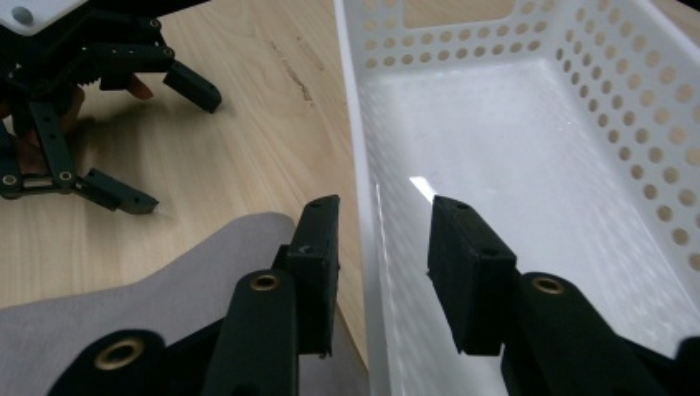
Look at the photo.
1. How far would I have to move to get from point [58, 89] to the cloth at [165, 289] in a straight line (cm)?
About 13.9 cm
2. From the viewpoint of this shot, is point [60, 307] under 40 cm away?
Yes
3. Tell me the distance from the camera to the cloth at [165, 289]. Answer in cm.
About 17.9 cm
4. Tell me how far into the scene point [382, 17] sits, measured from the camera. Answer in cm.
About 24.1 cm
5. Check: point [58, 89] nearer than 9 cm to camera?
No
